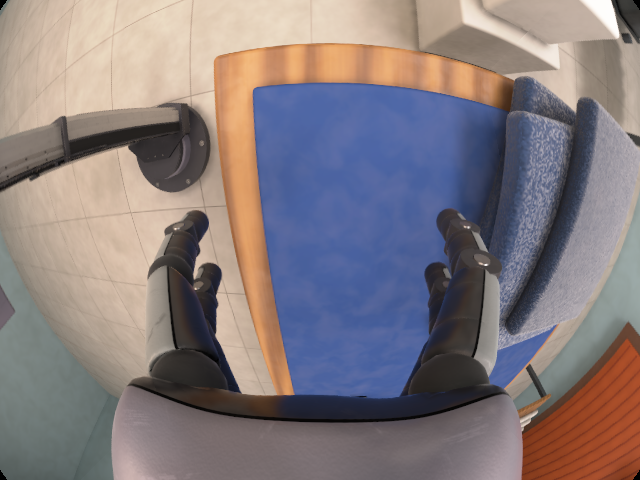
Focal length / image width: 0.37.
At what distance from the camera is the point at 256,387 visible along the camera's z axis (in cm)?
209.6

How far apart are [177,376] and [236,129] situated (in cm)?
31.0

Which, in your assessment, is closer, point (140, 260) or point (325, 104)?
point (325, 104)

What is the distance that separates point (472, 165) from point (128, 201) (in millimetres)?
1689

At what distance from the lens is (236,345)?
1735mm

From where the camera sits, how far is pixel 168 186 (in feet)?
3.521

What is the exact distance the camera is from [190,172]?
1.042 metres

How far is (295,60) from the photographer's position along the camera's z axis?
23.7 cm

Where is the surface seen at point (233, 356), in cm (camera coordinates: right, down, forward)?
(-76.0, 102.3, 182.1)

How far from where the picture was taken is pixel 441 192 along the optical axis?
300 millimetres

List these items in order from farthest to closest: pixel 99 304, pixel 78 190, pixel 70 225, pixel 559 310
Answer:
pixel 99 304 > pixel 70 225 > pixel 78 190 > pixel 559 310

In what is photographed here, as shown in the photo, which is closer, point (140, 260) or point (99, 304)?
point (140, 260)

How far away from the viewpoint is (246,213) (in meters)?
0.337

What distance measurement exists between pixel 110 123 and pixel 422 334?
3.281 feet

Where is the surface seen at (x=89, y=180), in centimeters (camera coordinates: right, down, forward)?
(-162.3, -41.9, 107.2)

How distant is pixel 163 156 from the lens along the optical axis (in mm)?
893

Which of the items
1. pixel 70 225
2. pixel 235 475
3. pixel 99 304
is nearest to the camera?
pixel 235 475

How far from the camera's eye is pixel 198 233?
0.369 ft

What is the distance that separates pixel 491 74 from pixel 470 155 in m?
0.139

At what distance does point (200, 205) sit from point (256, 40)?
2.935 ft

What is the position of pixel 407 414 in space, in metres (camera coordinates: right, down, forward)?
(0.014, 0.027, 0.028)

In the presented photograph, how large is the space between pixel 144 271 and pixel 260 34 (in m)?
1.680

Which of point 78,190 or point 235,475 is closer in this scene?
point 235,475
